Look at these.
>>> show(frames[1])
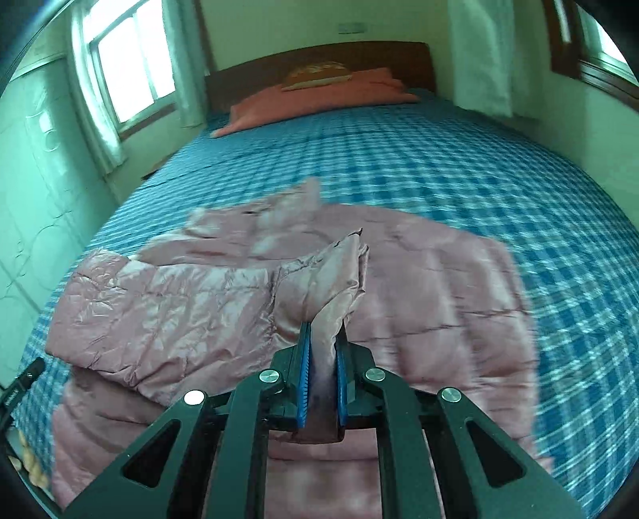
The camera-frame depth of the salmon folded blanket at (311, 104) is 90.2 cm.
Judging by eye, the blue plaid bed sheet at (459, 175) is 33.5 cm from the camera.
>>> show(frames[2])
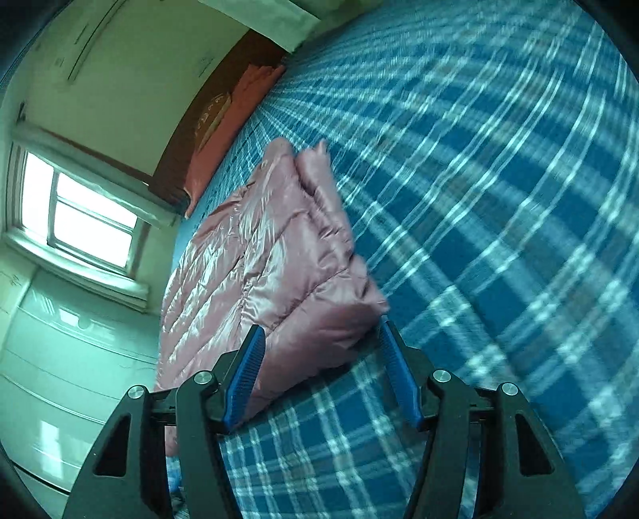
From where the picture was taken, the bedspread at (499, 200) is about 9.1 cm away.
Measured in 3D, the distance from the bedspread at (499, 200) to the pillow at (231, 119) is 129.2 cm.
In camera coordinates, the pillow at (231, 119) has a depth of 101.5 cm.
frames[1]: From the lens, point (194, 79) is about 100.3 cm away.
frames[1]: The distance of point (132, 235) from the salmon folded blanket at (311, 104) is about 89.6 cm.
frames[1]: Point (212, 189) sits 45.5 cm from the camera.
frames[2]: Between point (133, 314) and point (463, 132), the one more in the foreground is point (463, 132).
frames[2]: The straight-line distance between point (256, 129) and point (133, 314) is 230.4 cm.
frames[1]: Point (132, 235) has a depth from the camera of 40.1 cm.
